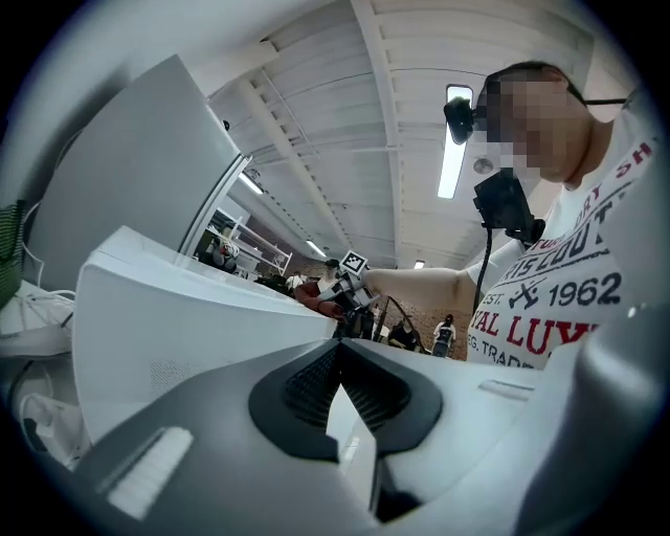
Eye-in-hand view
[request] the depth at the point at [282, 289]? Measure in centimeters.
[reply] 281 cm
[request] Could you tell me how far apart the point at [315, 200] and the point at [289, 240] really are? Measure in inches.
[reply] 84 in
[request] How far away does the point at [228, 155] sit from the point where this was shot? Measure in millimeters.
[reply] 507 mm
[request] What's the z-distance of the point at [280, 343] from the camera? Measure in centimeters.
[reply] 21 cm
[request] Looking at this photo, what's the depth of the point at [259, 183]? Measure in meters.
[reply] 3.14 m
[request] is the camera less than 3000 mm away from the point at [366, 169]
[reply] Yes
